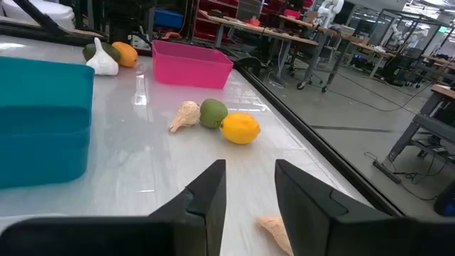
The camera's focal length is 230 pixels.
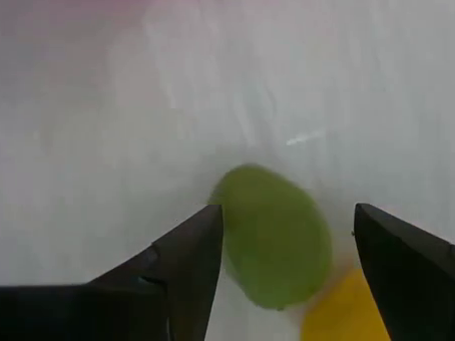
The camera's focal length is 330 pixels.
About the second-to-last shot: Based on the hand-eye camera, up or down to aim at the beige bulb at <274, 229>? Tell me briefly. Should be down.
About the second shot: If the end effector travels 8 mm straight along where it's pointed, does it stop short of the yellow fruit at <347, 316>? yes
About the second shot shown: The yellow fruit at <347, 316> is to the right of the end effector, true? yes
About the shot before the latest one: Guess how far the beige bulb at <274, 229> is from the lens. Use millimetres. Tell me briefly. About 238 mm.
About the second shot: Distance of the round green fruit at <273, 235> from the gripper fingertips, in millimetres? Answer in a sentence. The gap is 42 mm.
